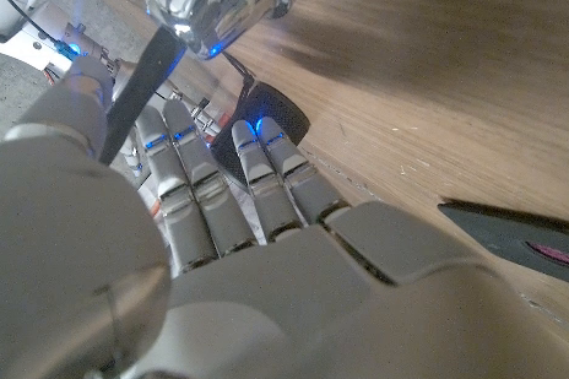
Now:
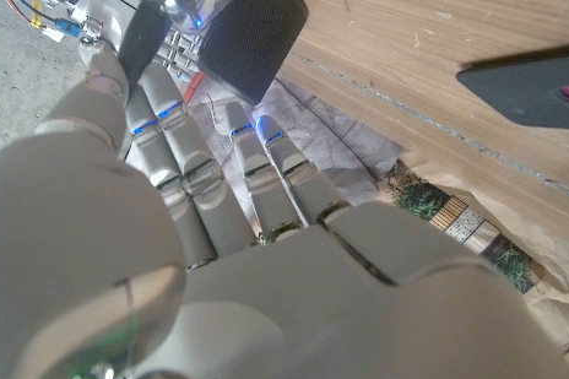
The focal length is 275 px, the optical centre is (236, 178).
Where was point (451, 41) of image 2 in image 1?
[431, 180]
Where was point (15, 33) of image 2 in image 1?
[44, 91]
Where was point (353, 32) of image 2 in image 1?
[349, 148]
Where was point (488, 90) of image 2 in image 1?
[466, 224]
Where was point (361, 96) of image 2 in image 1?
[356, 190]
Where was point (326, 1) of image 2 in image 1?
[326, 123]
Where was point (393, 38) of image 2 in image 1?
[382, 162]
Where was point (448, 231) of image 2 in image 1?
hidden
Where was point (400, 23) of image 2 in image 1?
[388, 156]
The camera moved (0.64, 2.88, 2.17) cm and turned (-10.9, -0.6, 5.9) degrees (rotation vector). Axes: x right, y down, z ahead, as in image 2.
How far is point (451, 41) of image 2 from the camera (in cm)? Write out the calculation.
In image 1: (431, 180)
Lens distortion: small, but non-square pixels can throw off triangulation
Depth ≈ 17.7 cm
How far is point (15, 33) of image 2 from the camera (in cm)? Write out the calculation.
In image 1: (44, 91)
Lens distortion: small, but non-square pixels can throw off triangulation
Depth ≈ 67.8 cm
